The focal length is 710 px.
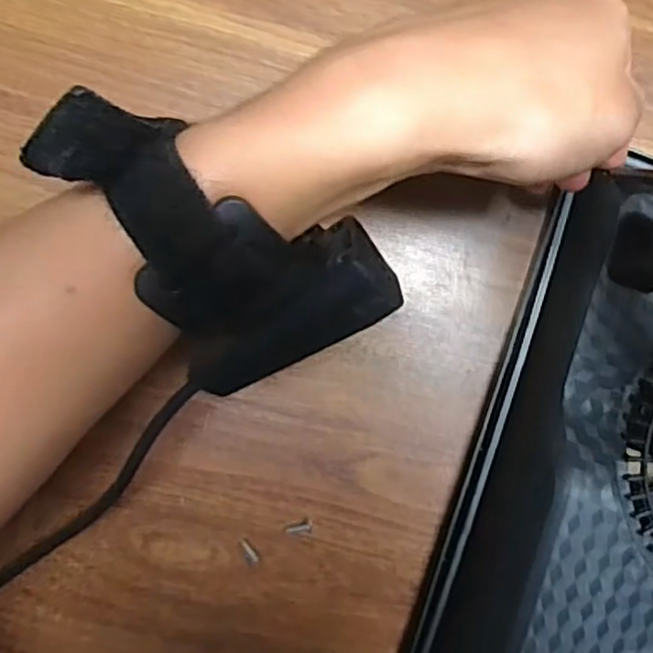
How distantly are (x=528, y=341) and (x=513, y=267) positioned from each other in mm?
37

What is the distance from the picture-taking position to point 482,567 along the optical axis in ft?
1.021

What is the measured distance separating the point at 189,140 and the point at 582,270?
185 mm

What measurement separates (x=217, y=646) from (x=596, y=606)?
171 mm

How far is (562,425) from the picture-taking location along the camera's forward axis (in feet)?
0.946

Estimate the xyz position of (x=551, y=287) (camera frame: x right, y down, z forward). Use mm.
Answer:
(105, -18, 311)

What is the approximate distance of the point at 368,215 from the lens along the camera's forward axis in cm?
32.6

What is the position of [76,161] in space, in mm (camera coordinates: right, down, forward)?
(-52, -36, 168)

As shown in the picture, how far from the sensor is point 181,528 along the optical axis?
340 mm

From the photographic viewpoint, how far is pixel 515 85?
0.184m

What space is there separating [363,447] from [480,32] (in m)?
0.204

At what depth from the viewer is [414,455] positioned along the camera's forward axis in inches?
13.13

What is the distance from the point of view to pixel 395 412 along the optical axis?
0.333 metres

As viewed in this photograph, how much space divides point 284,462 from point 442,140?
0.197 meters

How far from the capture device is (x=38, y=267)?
0.611ft

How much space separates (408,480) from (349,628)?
0.242ft

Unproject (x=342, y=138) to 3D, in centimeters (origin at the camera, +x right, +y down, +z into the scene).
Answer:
(0.6, -4.6, 17.5)

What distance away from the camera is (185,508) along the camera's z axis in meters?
0.339
